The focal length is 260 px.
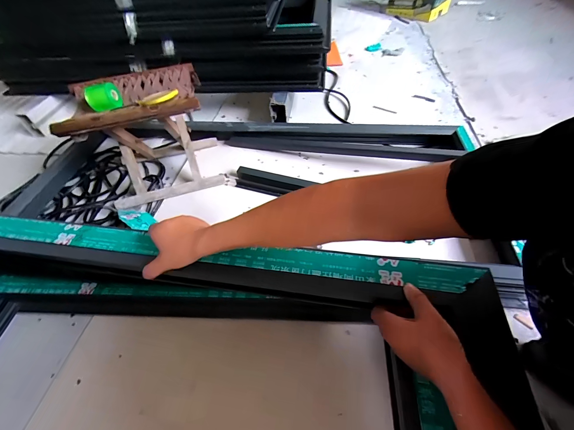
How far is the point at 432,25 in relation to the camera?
1504 millimetres

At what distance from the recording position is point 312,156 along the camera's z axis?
0.888 m

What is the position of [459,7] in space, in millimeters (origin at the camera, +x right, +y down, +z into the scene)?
(1103, -1327, 1683)

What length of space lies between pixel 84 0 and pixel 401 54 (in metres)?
1.357

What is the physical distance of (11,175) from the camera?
3.097ft

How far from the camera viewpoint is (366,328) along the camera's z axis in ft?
1.726

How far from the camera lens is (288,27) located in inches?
31.74

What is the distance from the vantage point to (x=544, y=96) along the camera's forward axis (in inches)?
41.88

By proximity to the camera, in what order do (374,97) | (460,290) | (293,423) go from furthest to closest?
(374,97)
(293,423)
(460,290)

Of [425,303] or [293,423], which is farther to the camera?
[293,423]

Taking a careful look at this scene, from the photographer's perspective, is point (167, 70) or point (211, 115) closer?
point (167, 70)

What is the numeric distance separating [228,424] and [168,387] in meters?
0.136

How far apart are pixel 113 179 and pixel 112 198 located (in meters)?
0.095

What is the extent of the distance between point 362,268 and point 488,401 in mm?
191

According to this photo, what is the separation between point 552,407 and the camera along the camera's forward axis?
452 mm

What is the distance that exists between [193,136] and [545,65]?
1653mm

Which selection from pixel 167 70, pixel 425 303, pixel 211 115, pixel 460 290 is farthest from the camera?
pixel 211 115

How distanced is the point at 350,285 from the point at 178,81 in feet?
2.263

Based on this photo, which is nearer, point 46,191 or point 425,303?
point 425,303

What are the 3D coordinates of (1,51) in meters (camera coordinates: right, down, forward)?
(-1.068, -0.615, 0.984)

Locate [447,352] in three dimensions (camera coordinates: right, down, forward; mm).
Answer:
(175, 149, 286)

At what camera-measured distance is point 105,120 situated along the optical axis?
0.573 m

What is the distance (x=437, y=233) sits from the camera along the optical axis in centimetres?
25.7
